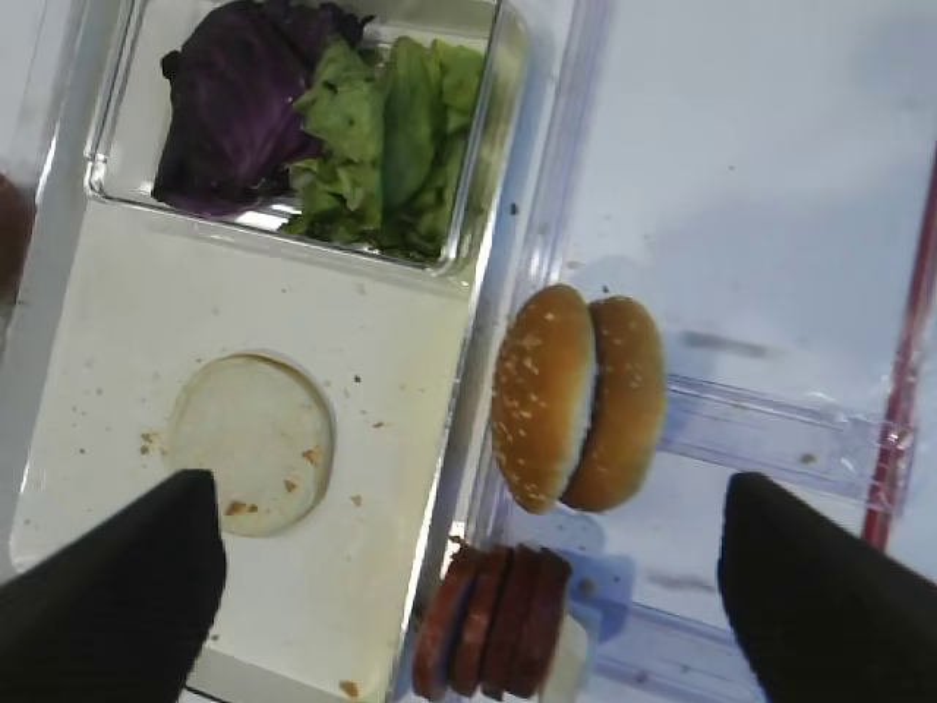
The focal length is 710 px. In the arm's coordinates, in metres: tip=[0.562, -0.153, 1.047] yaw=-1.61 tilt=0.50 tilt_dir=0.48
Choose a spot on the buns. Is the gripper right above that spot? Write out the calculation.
Buns: pixel (574, 399)
Spot straight below the gripper: (570, 442)
Error right in the image ≈ 0.001 m
Error up in the image ≈ 0.015 m
Image right, in the arm's axes = (cos(yaw), sin(yaw)) = (cos(-1.61), sin(-1.61)) = (-0.039, -0.999)
Image up, in the arm's axes = (-sin(yaw), cos(yaw)) = (0.999, -0.039)
Move = error right × image right + error up × image up = 0.001 × (-0.039, -0.999) + 0.015 × (0.999, -0.039) = (0.015, -0.002) m
Target = tip + move = (0.562, -0.153) + (0.015, -0.002) = (0.577, -0.155) m
Length of the move = √(0.015² + (-0.002)²) = 0.015 m
Lined up (within 0.02 m)? 0.015 < 0.02, so yes
